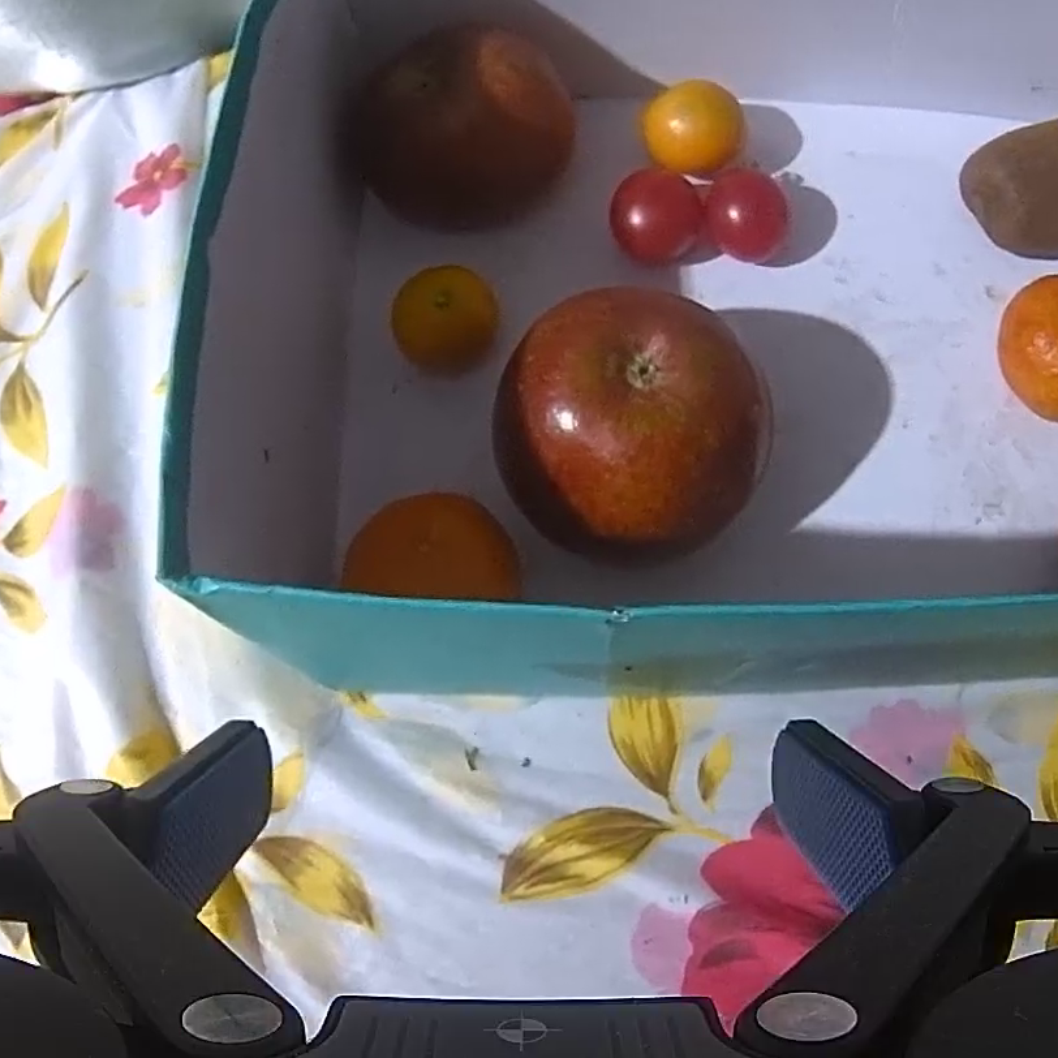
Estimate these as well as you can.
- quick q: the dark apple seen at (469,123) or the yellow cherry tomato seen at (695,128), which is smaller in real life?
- The yellow cherry tomato.
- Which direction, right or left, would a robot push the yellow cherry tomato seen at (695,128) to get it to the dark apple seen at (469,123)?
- Left.
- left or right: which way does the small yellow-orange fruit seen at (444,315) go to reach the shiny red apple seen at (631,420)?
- Right.
